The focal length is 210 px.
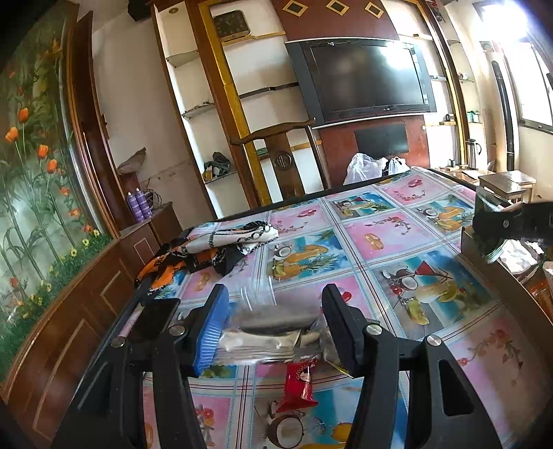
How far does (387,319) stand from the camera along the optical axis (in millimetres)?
187

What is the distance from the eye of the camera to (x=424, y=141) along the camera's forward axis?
147.9 centimetres

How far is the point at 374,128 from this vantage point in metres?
1.416

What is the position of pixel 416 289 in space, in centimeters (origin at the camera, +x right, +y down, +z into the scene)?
(16.8, 6.7, 20.5)

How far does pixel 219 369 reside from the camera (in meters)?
0.191

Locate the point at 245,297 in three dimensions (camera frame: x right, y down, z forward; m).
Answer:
(-0.043, 0.093, 0.293)

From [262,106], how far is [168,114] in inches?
28.71

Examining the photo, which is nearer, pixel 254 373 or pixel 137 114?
pixel 254 373

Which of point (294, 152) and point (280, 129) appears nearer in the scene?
point (280, 129)

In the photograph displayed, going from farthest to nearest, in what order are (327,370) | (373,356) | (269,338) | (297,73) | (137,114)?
(137,114) > (297,73) > (269,338) > (327,370) > (373,356)

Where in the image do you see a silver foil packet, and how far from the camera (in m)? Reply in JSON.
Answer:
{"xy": [266, 336], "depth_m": 0.205}

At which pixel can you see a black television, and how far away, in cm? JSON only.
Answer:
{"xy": [362, 76], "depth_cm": 114.9}

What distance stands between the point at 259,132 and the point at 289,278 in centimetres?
91.5

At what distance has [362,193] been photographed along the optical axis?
509 millimetres

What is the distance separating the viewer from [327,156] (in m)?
1.498

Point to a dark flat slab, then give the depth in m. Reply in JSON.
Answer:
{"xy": [151, 318], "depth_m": 0.281}

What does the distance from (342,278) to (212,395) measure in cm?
21.4

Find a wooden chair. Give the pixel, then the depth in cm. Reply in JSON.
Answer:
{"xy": [276, 155], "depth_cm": 105.7}

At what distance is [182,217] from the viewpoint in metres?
1.660

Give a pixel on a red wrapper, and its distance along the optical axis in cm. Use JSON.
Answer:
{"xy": [300, 383], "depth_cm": 14.3}

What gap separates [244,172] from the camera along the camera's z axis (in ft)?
4.603

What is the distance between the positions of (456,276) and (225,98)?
5.035 feet
